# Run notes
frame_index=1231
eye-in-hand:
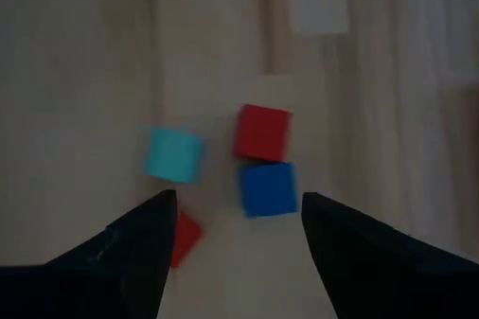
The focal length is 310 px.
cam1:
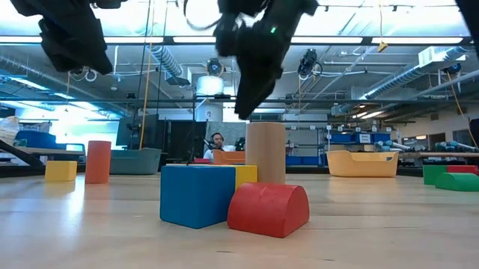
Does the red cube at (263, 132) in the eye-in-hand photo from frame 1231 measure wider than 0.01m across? yep
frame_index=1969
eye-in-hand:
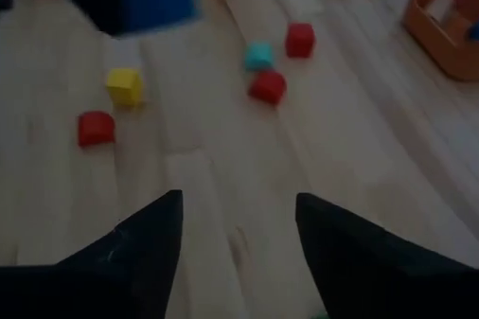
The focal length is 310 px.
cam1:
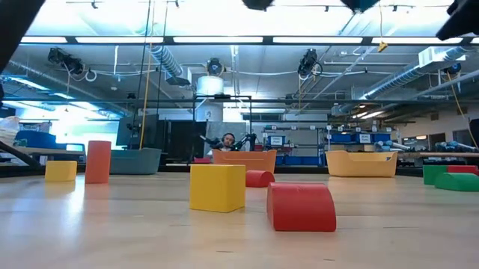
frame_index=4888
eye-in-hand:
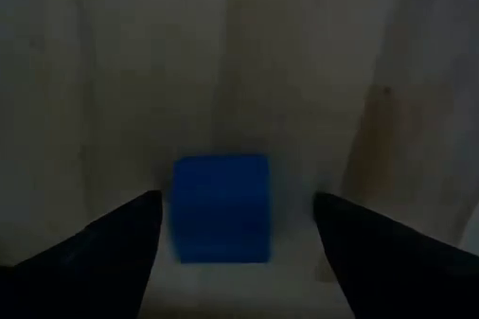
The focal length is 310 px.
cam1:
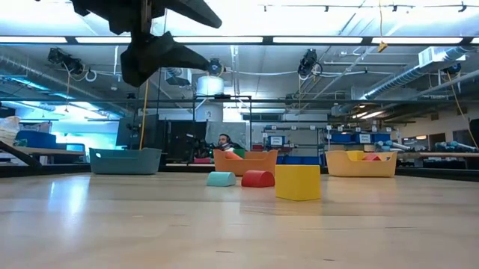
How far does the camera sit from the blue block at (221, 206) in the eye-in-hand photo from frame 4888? 0.094m
